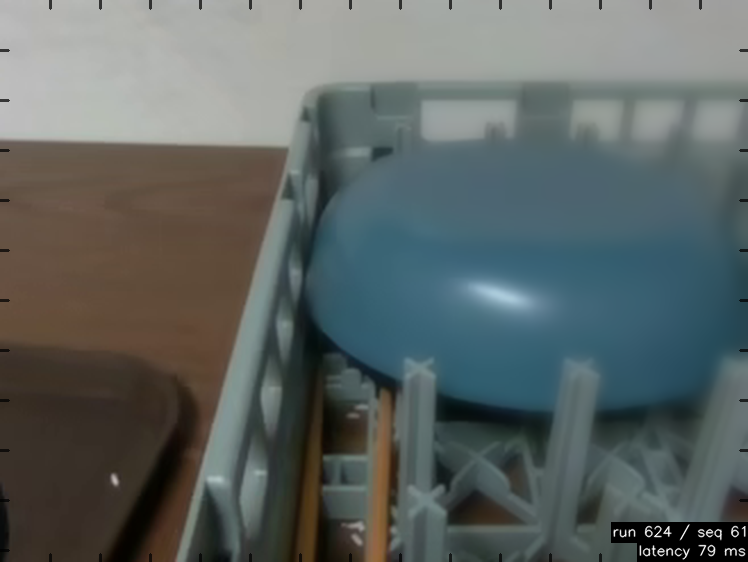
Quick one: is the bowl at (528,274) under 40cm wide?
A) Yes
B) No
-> A)
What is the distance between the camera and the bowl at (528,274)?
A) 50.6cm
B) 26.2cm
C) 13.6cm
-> B)
